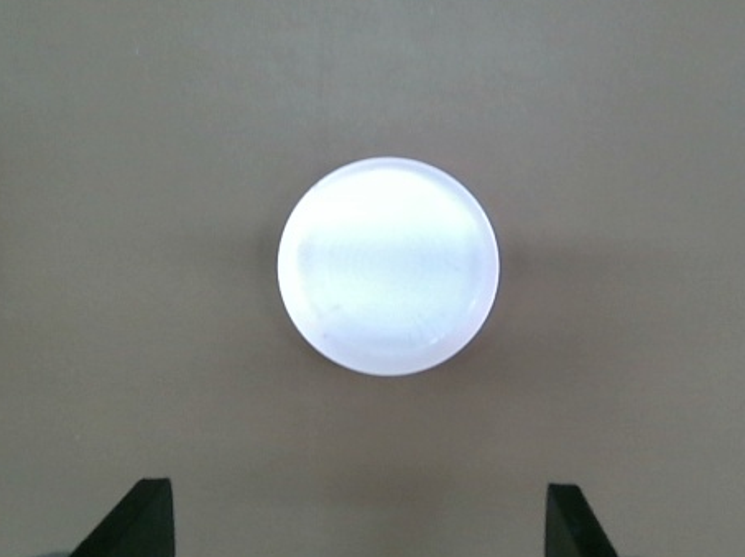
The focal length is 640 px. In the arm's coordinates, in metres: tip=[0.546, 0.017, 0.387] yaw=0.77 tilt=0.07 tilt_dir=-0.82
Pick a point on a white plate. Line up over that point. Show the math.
White plate: pixel (387, 248)
Going straight down, the gripper lands at: (390, 254)
Error right in the image: about -0.002 m
Error up in the image: about 0.005 m
Image right, in the arm's axes = (cos(yaw), sin(yaw)) = (cos(0.77), sin(0.77)) = (0.718, 0.696)
Image up, in the arm's axes = (-sin(yaw), cos(yaw)) = (-0.696, 0.718)
Move = error right * image right + error up * image up = -0.002 * (0.718, 0.696) + 0.005 * (-0.696, 0.718) = (-0.005, 0.002) m
Goal = tip + move = (0.546, 0.017) + (-0.005, 0.002) = (0.541, 0.019) m
Distance to move = sqrt((-0.005)^2 + 0.002^2) = 0.005 m
Already lined up (within 0.02 m)? 0.005 < 0.02, so yes
